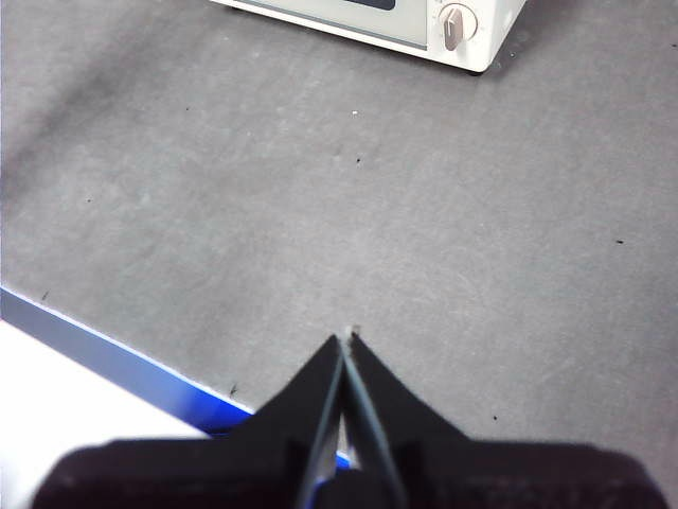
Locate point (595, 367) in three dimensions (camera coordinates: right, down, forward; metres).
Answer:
(0.189, 0.087, 0.365)

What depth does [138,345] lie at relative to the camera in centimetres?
42.4

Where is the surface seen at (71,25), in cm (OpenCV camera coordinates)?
(-36.9, -30.4, 63.9)

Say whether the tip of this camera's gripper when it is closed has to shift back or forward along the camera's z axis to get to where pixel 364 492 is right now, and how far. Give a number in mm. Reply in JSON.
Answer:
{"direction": "back", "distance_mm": 41}

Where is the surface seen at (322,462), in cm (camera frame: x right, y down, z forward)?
(-0.5, 4.0, 9.2)

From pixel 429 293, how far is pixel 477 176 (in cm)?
12.8

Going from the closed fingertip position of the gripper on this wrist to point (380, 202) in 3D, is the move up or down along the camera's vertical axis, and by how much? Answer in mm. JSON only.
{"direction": "up", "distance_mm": 79}

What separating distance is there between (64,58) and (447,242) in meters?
0.542

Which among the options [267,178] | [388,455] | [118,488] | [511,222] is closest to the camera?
[118,488]

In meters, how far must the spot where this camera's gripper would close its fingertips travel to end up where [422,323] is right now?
0.284

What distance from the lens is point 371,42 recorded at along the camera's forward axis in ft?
1.688

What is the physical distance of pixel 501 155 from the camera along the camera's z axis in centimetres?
46.1

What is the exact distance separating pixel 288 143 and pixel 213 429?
28.7 centimetres

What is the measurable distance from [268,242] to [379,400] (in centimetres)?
37.2

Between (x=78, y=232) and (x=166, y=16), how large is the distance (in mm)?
318

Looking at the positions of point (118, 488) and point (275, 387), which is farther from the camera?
point (275, 387)

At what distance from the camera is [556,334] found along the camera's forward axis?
0.380m

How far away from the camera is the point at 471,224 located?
43.4cm

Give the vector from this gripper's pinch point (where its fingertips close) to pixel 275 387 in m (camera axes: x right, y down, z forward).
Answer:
(-0.060, 0.081, 0.269)

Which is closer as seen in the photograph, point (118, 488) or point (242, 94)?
point (118, 488)

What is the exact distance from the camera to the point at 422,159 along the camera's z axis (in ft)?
1.547

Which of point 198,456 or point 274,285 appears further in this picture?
point 274,285

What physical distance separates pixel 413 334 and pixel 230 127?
0.303m

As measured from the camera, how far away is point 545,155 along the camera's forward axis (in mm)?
454

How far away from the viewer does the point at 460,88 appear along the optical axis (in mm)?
504

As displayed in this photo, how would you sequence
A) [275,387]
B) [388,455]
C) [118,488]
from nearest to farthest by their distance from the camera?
[118,488], [388,455], [275,387]

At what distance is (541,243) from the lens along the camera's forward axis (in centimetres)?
41.6
